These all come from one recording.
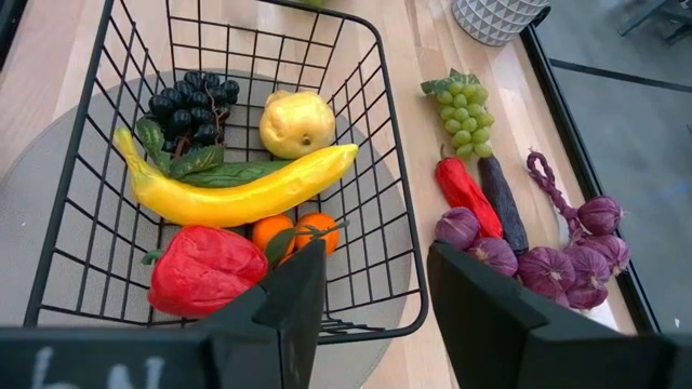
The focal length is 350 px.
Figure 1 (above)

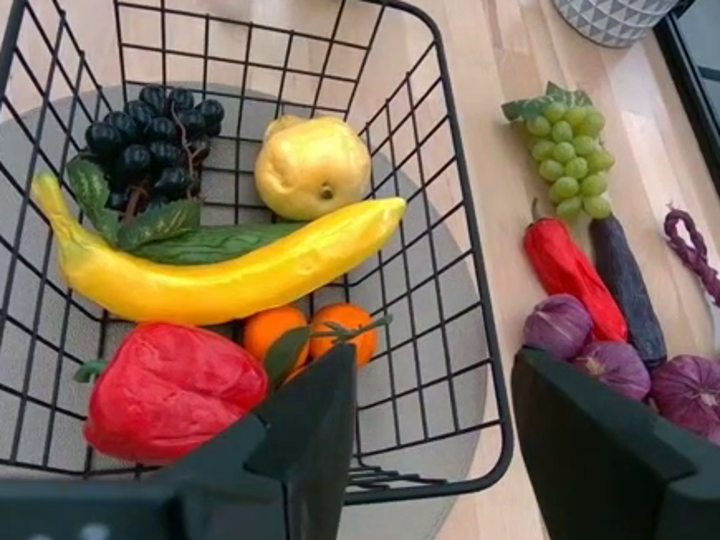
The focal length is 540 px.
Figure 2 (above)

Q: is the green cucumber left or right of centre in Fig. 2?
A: Left.
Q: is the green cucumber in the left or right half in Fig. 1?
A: Left.
